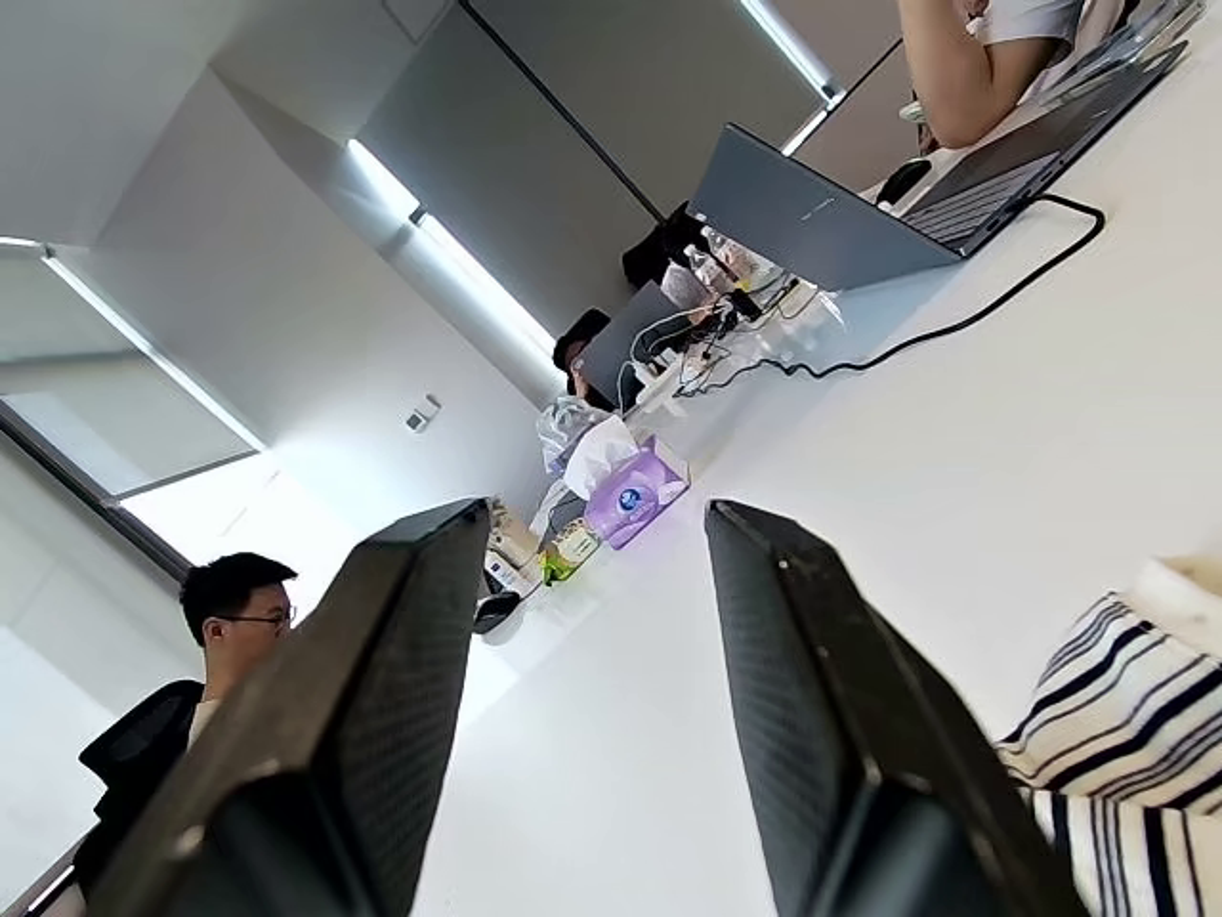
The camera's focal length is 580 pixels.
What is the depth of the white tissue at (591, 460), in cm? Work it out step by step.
Real span ~ 10.6 cm
Edges: (566, 484), (627, 429)
Apparent span = sqrt((627 - 566)**2 + (484 - 429)**2) = 82 px
Depth = focal length * real span / apparent span = 580 * 10.6 / 82 = 75.0 cm
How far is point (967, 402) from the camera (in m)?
0.349
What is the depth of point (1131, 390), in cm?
25.4
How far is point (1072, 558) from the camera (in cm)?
21.5
